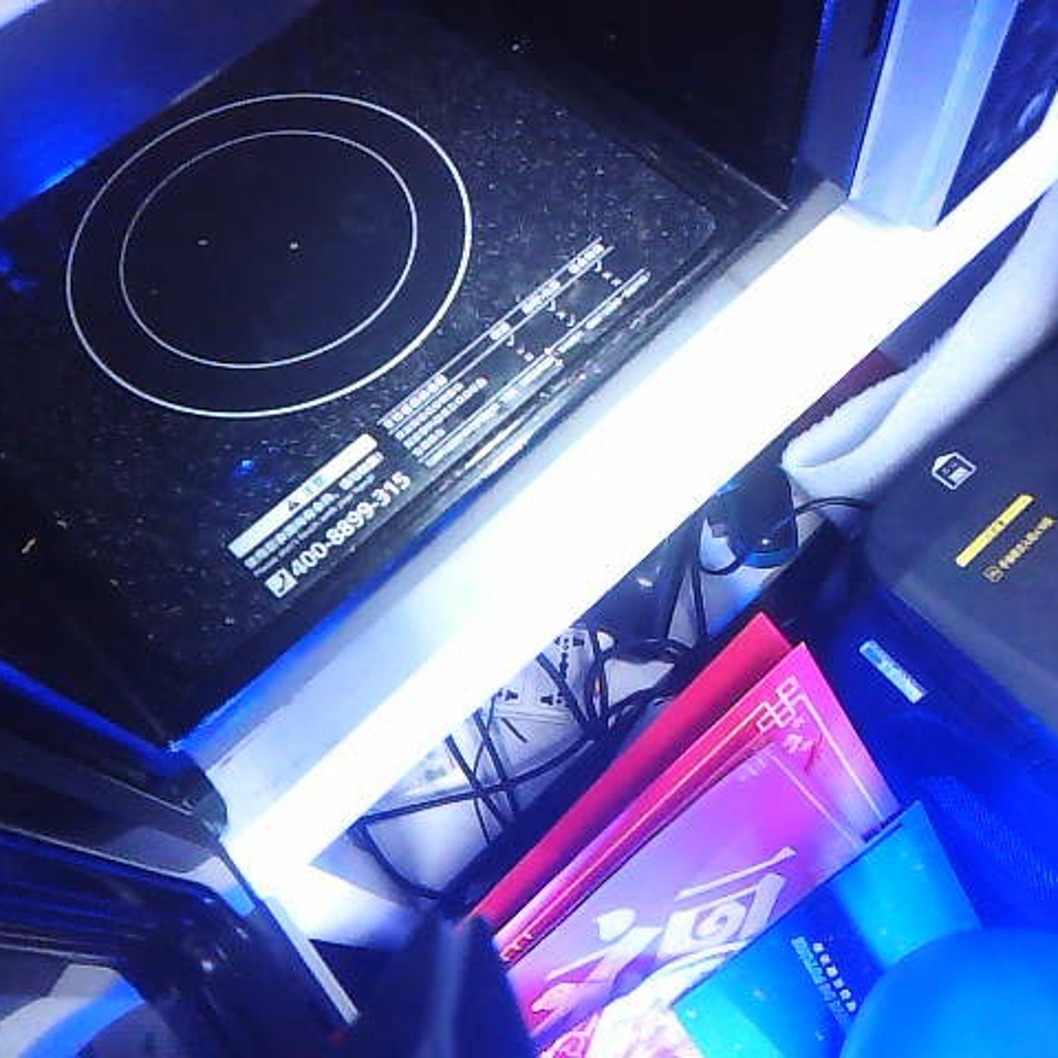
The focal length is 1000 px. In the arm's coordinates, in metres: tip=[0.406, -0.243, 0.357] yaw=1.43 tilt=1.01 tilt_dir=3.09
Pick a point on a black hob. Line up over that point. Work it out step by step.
Black hob: at (272, 265)
Spot straight below the gripper: (611, 1025)
Error right in the picture ≈ -0.128 m
Error up in the picture ≈ 0.263 m
Picture right, in the arm's axes = (cos(yaw), sin(yaw)) = (cos(1.43), sin(1.43)) = (0.140, 0.990)
Picture up, in the arm's axes = (-sin(yaw), cos(yaw)) = (-0.990, 0.140)
Move = error right · picture right + error up · picture up = -0.128 · (0.140, 0.990) + 0.263 · (-0.990, 0.140) = (-0.278, -0.090) m
Goal = tip + move = (0.406, -0.243) + (-0.278, -0.090) = (0.128, -0.333) m
Length of the move = √((-0.278)² + (-0.090)²) = 0.292 m
Already lined up (within 0.02 m)? 0.292 ≥ 0.02, so no
